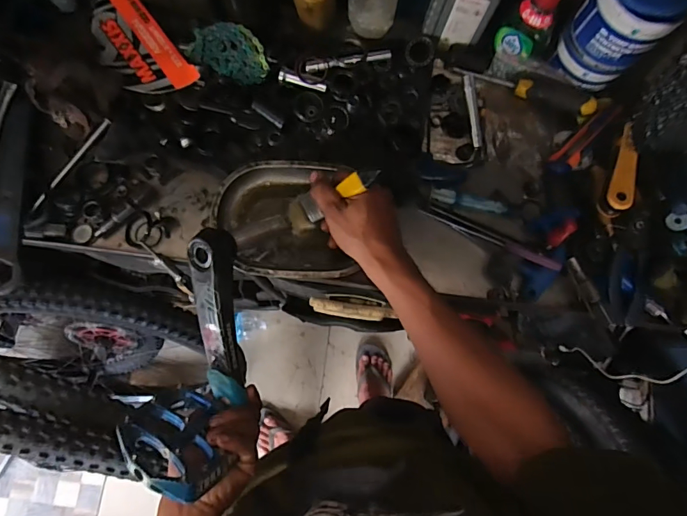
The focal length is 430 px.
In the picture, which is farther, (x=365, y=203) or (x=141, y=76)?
(x=141, y=76)

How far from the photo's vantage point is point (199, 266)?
1.477ft

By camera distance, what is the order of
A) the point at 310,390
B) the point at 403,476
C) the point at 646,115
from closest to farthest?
the point at 403,476 → the point at 646,115 → the point at 310,390

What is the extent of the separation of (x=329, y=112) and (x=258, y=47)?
0.135 metres

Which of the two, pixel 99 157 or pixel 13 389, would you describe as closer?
pixel 99 157

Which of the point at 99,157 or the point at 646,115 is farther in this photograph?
the point at 99,157

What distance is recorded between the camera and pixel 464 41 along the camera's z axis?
601 millimetres

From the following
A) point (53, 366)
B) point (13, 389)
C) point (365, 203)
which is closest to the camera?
point (365, 203)

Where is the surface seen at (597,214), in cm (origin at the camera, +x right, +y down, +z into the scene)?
(33.3, -5.8, 55.9)

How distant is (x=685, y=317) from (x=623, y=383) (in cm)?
71.4

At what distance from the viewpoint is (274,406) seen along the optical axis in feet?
4.424

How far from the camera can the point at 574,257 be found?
1.820 ft

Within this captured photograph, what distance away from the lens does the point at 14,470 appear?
1.307 metres

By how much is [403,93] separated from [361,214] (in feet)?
0.895

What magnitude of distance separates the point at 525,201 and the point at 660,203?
158 millimetres

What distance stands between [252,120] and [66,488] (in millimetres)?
1323

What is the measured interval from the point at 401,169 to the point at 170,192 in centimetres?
32.3

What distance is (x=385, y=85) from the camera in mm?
627

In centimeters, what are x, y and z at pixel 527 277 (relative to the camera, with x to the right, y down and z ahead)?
(24.3, 2.5, 56.6)

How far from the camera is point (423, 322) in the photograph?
423mm

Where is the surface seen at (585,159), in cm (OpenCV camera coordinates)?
(34.7, -14.2, 61.0)

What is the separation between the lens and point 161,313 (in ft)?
2.794

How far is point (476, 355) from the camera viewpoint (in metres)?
0.398
